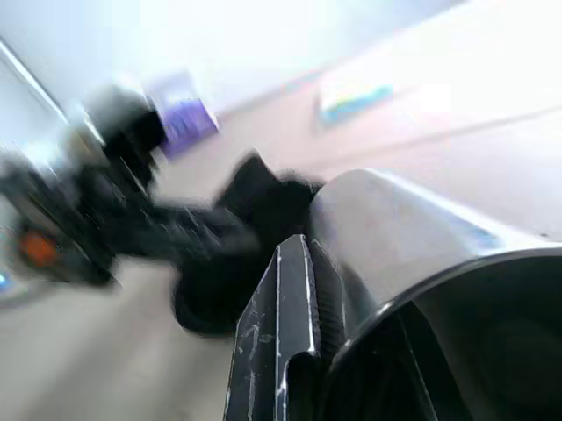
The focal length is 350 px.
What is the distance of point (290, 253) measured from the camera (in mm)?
76

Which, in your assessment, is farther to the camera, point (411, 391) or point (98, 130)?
point (98, 130)

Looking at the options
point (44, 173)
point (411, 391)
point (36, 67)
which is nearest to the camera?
point (411, 391)

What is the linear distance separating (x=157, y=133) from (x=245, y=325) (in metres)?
0.174

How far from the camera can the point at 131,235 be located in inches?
6.72

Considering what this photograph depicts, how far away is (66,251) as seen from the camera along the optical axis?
6.47 inches

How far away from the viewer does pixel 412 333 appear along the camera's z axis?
6.4 centimetres

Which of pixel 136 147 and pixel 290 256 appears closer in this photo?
pixel 290 256

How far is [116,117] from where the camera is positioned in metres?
0.193

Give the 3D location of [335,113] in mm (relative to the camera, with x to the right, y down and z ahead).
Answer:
(70, -119, 415)

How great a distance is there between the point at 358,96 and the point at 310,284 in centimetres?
37.3

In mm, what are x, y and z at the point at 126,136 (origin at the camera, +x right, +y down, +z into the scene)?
(-88, -44, 199)

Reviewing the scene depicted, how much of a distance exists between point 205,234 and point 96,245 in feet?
0.189

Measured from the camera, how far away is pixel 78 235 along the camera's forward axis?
165mm

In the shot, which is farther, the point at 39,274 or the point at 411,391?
the point at 39,274

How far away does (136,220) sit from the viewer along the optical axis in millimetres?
172

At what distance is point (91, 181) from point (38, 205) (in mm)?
31

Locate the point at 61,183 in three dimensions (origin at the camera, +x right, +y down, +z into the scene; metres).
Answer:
(-0.106, -0.014, 0.168)

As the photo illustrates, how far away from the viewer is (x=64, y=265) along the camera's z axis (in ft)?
0.544

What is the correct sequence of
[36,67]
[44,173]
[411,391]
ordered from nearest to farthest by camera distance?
1. [411,391]
2. [44,173]
3. [36,67]

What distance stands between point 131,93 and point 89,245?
0.295 ft

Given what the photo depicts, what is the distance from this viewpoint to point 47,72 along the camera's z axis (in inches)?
33.58
